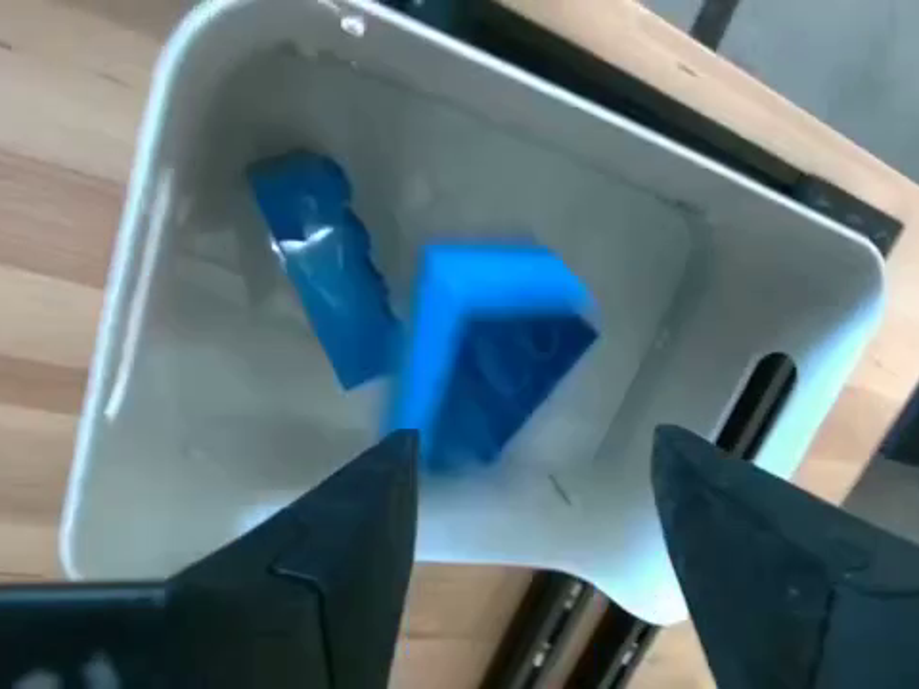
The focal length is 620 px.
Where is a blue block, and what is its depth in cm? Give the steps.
Pixel: (303, 190)
Endpoints: (289, 156), (371, 378)
Size in pixels = √((371 − 289)² + (378 − 156)²) = 237 px
Actual size ≈ 6.7 cm
Distance = focal length × actual size ÷ size in pixels = 620 × 6.7 ÷ 237 = 17.5 cm
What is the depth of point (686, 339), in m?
0.249
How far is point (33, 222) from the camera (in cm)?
17.0
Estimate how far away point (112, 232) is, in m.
0.178
